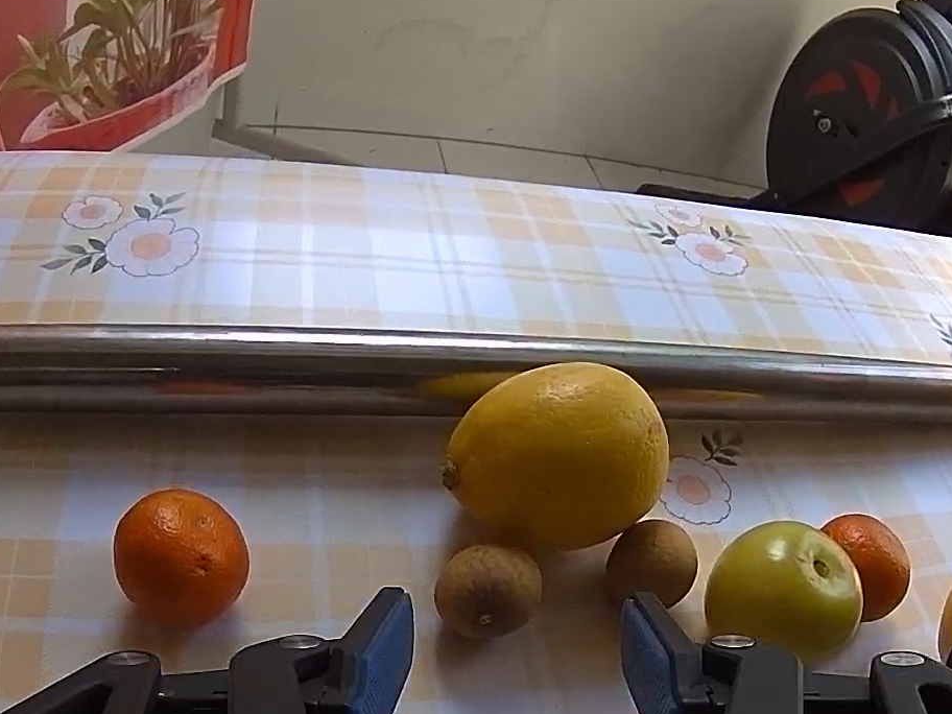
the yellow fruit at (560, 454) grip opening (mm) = 58
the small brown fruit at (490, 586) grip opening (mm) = 28
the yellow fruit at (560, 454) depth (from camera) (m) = 0.207
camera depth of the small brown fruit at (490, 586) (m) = 0.199
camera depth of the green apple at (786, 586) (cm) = 20.3
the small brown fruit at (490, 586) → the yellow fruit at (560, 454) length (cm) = 3.9
